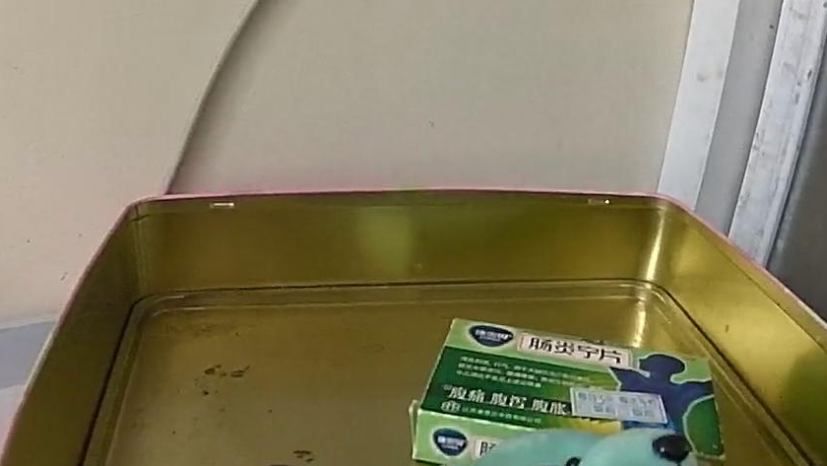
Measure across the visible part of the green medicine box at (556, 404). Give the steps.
Real size ~ 12.2 cm
Edges: (426, 388), (719, 426)
Size in pixels = sqrt((719 - 426)**2 + (426 - 388)**2) = 295 px
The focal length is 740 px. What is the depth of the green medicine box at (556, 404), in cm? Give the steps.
Distance from the camera = focal length * real size / size in pixels = 740 * 12.2 / 295 = 30.6 cm
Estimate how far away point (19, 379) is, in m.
0.327
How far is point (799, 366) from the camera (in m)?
0.295
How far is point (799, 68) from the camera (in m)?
0.452
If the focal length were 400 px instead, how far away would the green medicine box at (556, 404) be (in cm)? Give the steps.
Distance from the camera = focal length * real size / size in pixels = 400 * 12.2 / 295 = 16.5 cm
